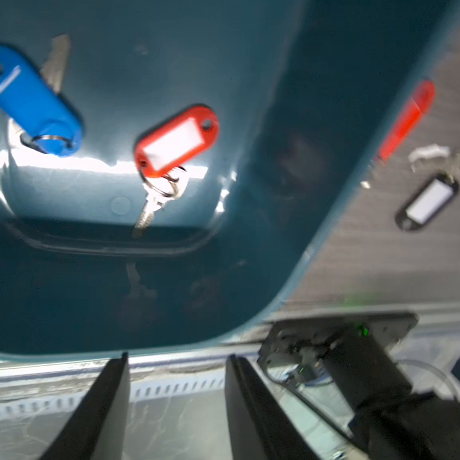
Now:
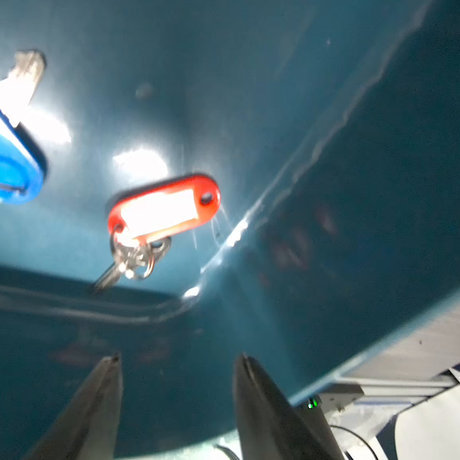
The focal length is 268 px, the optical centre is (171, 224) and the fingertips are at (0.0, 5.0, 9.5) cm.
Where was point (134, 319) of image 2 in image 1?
[172, 251]
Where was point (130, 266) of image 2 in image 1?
[160, 202]
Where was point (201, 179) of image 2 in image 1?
[198, 108]
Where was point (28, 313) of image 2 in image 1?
[89, 256]
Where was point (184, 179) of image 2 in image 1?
[185, 111]
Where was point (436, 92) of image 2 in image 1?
out of view
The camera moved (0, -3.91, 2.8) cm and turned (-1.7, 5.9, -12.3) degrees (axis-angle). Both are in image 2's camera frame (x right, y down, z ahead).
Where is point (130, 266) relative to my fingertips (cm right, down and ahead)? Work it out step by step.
Same point in image 1: (160, 202)
Lens distortion: small
With the camera's turn undone = (160, 202) rotated by (1.7, -5.9, 12.3) degrees = (138, 189)
Parallax in y = 189 − 266 = -77 px
Pixels from centre = 189 − 224 = -35 px
Depth = (focal length × move down − pixels from centre × move ahead) ÷ parallax = (268 × (-3.91) − (-35) × 2.8) ÷ (-77) = (-1047.88 − (-98)) ÷ (-77) = -949.88 ÷ (-77) = 12.3 cm
Right of the camera = (x − centre x) × depth ÷ focal length = (130 − 171) × 12.3 ÷ 268 = -1.9 cm
Down from the camera = (y − centre y) × depth ÷ focal length = (266 − 224) × 12.3 ÷ 268 = 1.9 cm
From the fingertips = (right, down, depth) − fingertips = (-1.9, 1.9, 12.3) − (0.0, 5.0, 9.5) = (-1.9, -3.1, 2.8) cm
Would closing now pinch that exact spot? no
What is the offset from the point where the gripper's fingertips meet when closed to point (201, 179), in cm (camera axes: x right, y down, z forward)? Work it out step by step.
Same point in image 1: (198, 108)
Lens distortion: small, but non-square pixels can throw off triangulation
Depth ≈ 10.8 cm
Right of the camera = (x − centre x) × depth ÷ focal length = (201 − 171) × 10.8 ÷ 268 = 1.2 cm
Down from the camera = (y − centre y) × depth ÷ focal length = (179 − 224) × 10.8 ÷ 268 = -1.8 cm
From the fingertips = (right, down, depth) − fingertips = (1.2, -1.8, 10.8) − (0.0, 5.0, 9.5) = (1.2, -6.8, 1.3) cm
Would closing now pinch that exact spot? no
